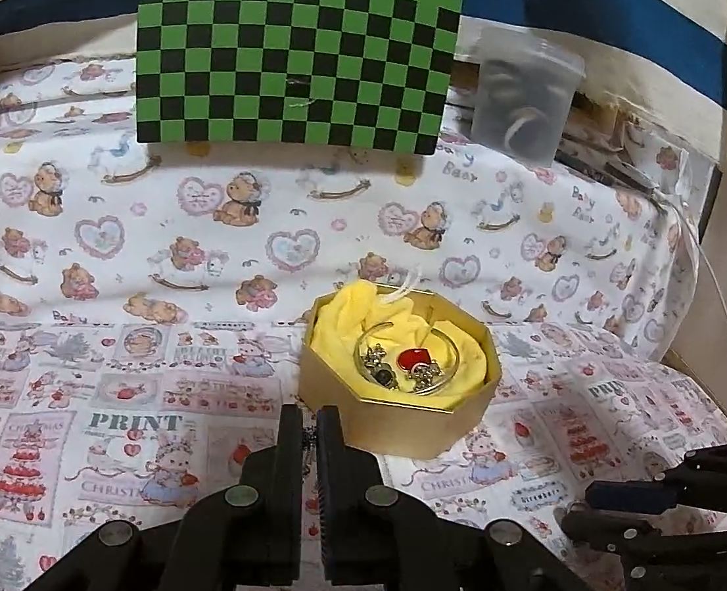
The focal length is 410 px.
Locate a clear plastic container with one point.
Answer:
(525, 96)

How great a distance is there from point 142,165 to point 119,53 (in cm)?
16.2

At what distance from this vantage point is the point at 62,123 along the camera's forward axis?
0.22 meters

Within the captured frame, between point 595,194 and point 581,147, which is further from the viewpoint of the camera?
point 581,147

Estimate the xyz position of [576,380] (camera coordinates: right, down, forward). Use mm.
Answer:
(178, 67, 296)

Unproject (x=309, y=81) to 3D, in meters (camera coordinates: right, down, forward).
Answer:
(-0.025, -0.113, 0.190)

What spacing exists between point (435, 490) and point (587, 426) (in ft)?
0.46

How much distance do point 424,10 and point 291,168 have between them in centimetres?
12.7

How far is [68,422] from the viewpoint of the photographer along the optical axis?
173 mm

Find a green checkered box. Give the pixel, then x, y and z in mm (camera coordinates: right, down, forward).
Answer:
(298, 37), at (-28, -132, 174)

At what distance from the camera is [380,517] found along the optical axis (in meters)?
0.07

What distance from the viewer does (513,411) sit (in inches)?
10.16

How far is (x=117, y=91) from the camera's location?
0.850 feet

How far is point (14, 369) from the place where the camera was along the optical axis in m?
0.19

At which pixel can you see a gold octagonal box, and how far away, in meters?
(397,425), 0.199 meters

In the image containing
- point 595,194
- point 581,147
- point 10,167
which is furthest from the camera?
point 581,147

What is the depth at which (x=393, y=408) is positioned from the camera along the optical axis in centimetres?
19.3

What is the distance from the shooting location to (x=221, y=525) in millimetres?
64

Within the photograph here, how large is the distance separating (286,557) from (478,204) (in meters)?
0.27

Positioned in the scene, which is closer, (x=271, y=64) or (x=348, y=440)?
(x=271, y=64)
